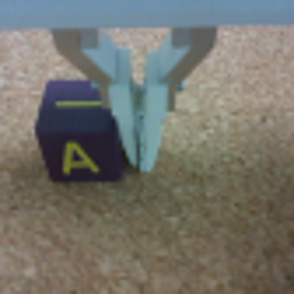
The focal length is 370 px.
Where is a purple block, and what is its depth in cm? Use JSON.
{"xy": [78, 141], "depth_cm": 15.3}
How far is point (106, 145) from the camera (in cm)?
15.4
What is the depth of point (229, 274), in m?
0.150
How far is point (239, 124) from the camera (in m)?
0.207
